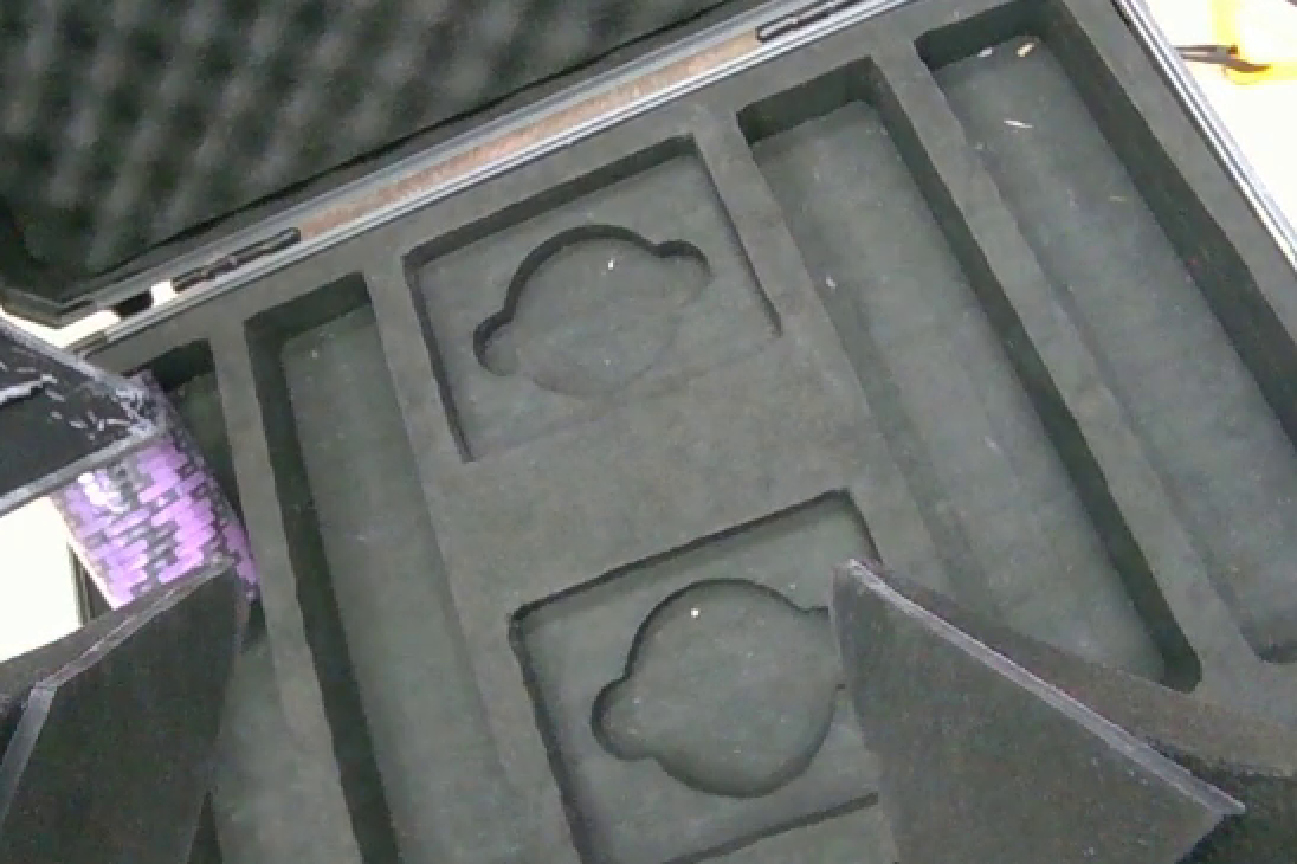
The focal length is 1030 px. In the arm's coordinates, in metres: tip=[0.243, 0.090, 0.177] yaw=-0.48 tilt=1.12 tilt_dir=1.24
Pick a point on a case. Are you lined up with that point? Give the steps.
Case: pixel (678, 240)
Where the gripper would land if lowered vertically: (685, 645)
Gap right in the image ≈ 0.006 m
Gap up in the image ≈ 0.110 m
Image right, in the arm's axes = (cos(yaw), sin(yaw)) = (cos(-0.48), sin(-0.48)) = (0.887, -0.462)
Image up, in the arm's axes = (-sin(yaw), cos(yaw)) = (0.462, 0.887)
Move = gap right · image right + gap up · image up = 0.006 · (0.887, -0.462) + 0.110 · (0.462, 0.887) = (0.056, 0.095) m
New position = tip + move = (0.243, 0.090) + (0.056, 0.095) = (0.299, 0.185) m
Length of the move = √(0.056² + 0.095²) = 0.110 m
Lined up (within 0.02 m)? 0.110 ≥ 0.02, so no
